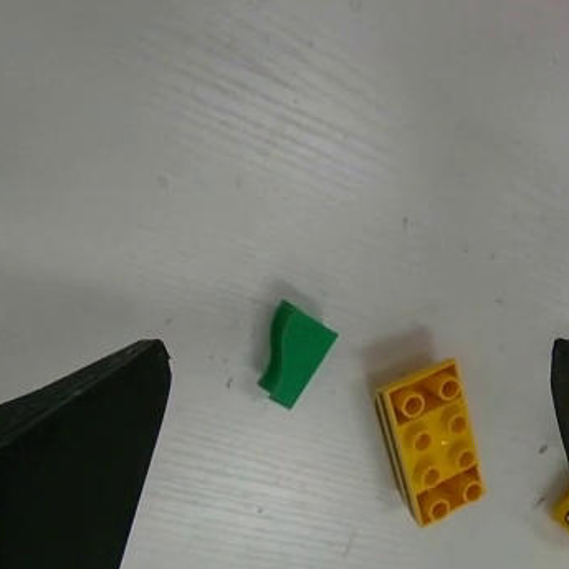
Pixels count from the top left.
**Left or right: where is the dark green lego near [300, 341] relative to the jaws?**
left

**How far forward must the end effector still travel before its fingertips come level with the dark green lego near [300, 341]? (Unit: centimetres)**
4.4 centimetres

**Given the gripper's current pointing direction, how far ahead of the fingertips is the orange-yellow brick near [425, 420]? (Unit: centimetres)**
3.4 centimetres

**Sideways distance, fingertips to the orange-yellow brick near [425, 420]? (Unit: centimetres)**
right by 2.3 centimetres

